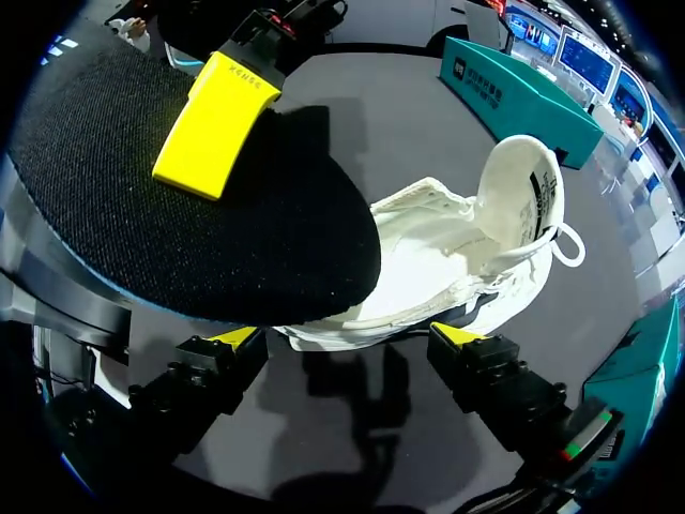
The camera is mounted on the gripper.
What is the distance between the spot at column 453, row 291 and the spot at column 164, row 243, measured point to point?
(A) 17.3cm
(B) 11.5cm
Answer: (B)
Which is further off, the spot at column 164, row 243 or the spot at column 368, row 163?
(A) the spot at column 368, row 163
(B) the spot at column 164, row 243
Answer: (A)
the depth at the spot at column 453, row 291?
(A) 10.1cm
(B) 4.6cm
(C) 22.3cm
(D) 49.0cm
Answer: (A)
Measured from the camera, is the spot at column 354, row 292 farther than the spot at column 376, row 164?
(A) Yes
(B) No
Answer: (B)
Is the spot at column 496, row 108 at less than 53cm from the camera?
(A) Yes
(B) No
Answer: (A)
How far from the spot at column 368, row 163 is the spot at column 379, row 155?
(A) 2.4cm
(B) 1.1cm
Answer: (A)
I'd like the distance from the camera to the spot at column 379, row 155.
(A) 46.5cm
(B) 30.4cm
(C) 19.8cm
(D) 12.9cm
Answer: (B)
